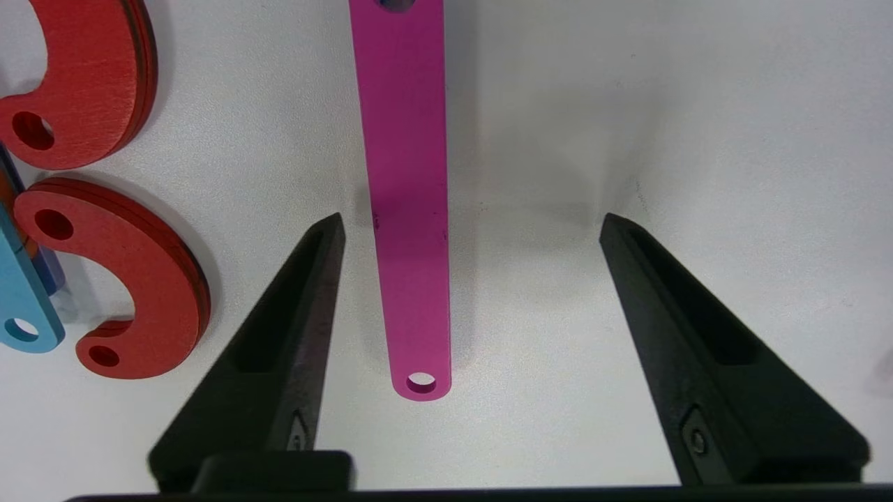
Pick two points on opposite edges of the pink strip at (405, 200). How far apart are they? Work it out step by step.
Actual size ≈ 2.0 cm
Opposite edges: (370, 201), (447, 199)
Size in the image = sqrt((447 - 370)^2 + (201 - 199)^2) = 77 px
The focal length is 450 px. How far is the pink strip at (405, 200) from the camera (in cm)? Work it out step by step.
Distance from the camera = focal length * actual size / size in the image = 450 * 2.0 / 77 = 11.7 cm
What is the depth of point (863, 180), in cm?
12.0
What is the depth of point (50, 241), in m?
0.127
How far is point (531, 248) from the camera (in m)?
0.133
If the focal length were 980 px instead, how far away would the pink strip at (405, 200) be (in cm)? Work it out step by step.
Distance from the camera = focal length * actual size / size in the image = 980 * 2.0 / 77 = 25.5 cm
